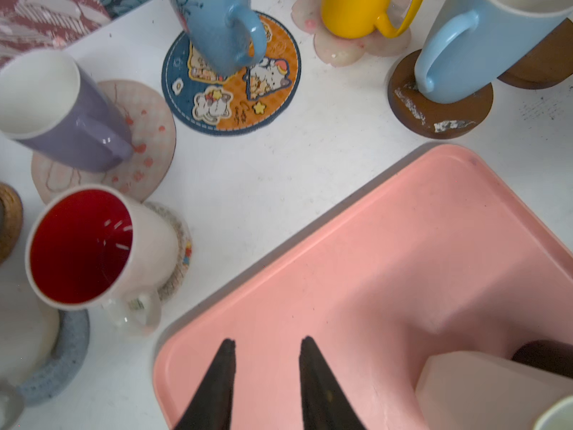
the point at (340, 138) observed depth: 11.2 inches
distance camera to the point at (367, 274): 9.7 inches
lens-to-point at (332, 298) distance: 9.5 inches
